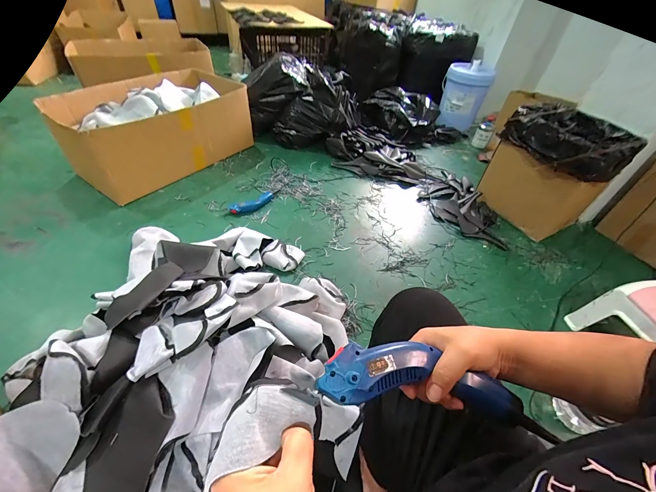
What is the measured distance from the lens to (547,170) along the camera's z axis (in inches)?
44.73

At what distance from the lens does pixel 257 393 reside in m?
0.240

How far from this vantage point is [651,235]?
115.0cm

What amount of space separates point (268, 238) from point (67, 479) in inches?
29.73

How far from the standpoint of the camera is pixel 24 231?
1035mm

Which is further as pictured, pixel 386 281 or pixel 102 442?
pixel 386 281

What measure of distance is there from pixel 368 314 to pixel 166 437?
0.626m

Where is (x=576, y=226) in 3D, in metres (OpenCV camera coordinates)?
(1.162, -0.092, 1.317)

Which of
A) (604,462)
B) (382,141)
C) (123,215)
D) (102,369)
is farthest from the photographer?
(382,141)

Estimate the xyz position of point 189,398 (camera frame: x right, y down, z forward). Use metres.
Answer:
(-0.244, 0.268, 0.496)

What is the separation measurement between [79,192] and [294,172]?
0.950 metres

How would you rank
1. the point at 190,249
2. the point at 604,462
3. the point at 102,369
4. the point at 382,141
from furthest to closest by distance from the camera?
1. the point at 382,141
2. the point at 190,249
3. the point at 102,369
4. the point at 604,462

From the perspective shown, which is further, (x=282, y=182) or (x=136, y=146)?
(x=282, y=182)

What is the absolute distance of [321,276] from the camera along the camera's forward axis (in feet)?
3.312

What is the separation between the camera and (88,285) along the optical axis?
36.03 inches

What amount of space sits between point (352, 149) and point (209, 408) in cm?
140.5

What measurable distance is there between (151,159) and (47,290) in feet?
1.991

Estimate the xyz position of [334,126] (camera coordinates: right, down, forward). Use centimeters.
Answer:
(3.8, -66.9, 158.1)

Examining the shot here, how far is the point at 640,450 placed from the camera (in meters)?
0.195

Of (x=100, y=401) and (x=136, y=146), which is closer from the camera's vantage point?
(x=100, y=401)

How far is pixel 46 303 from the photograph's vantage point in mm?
866

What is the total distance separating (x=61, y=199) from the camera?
3.868ft

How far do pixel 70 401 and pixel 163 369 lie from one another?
0.145 m
